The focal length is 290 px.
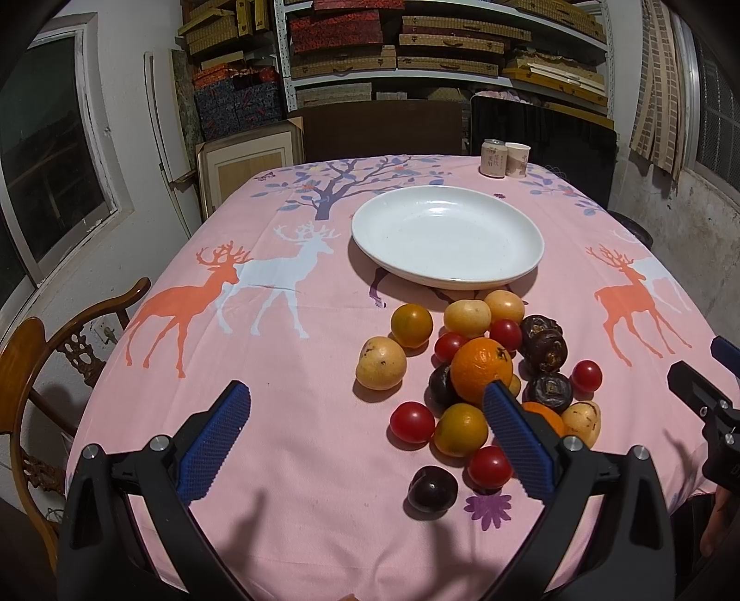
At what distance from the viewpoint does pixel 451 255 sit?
342 mm

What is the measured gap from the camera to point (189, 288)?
32.6 centimetres

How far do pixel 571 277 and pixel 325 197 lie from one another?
1.466 feet

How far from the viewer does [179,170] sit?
122.9cm

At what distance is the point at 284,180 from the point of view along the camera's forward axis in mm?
635

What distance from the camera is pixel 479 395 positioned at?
167 mm

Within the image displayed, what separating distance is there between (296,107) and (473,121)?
91.7cm

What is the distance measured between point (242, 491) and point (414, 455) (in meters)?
0.127

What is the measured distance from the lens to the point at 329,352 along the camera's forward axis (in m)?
0.251

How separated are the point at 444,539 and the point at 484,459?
59 mm

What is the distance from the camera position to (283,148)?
1.271 meters

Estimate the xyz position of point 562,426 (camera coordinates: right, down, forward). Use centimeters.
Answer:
(12.8, 8.0, 14.0)

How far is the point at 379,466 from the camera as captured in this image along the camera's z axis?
0.173m

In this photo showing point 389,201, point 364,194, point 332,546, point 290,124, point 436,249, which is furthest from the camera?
point 290,124

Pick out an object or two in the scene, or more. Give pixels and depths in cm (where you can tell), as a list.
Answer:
- orange mandarin [481,370]: 16.6 cm
- carved wooden chair [21,362]
- white plate [447,241]: 36.8 cm
- dark plum [433,489]: 13.3 cm

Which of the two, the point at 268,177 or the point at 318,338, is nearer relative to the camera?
the point at 318,338

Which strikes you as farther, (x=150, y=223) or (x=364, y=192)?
(x=150, y=223)

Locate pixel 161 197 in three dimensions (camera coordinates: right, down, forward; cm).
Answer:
(-107.9, -56.6, 113.5)
